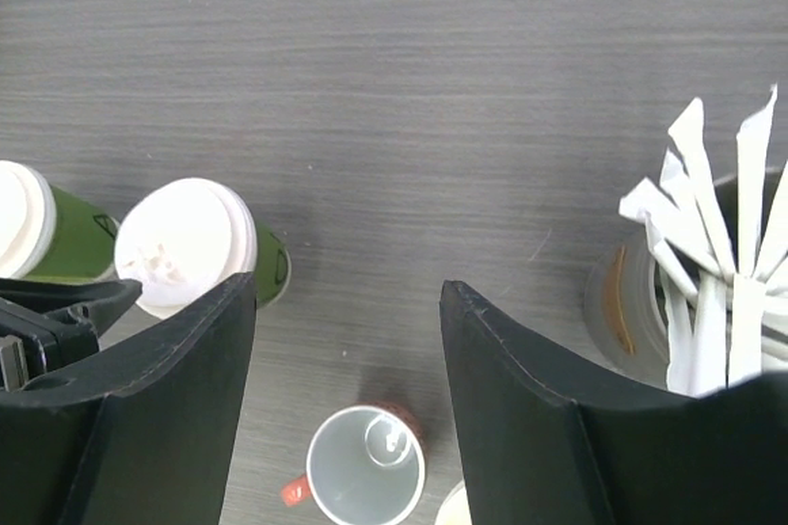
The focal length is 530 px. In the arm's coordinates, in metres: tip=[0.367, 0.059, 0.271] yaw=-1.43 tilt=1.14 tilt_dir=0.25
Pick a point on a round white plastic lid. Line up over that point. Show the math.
Round white plastic lid: pixel (178, 238)
Where the gripper would land: (433, 335)
Error right in the picture ~ -0.140 m
Error up in the picture ~ 0.052 m
Picture right, in the arm's axes = (cos(yaw), sin(yaw)) = (cos(-1.43), sin(-1.43)) = (0.140, -0.990)
Picture up, in the arm's axes = (-sin(yaw), cos(yaw)) = (0.990, 0.140)
Move = error right * picture right + error up * picture up = -0.140 * (0.140, -0.990) + 0.052 * (0.990, 0.140) = (0.032, 0.146) m
New position = tip + move = (0.367, 0.059) + (0.032, 0.146) = (0.399, 0.205) m
Distance to move = sqrt(0.032**2 + 0.146**2) = 0.149 m
Lined up to begin with (within 0.02 m)? 0.149 >= 0.02, so no
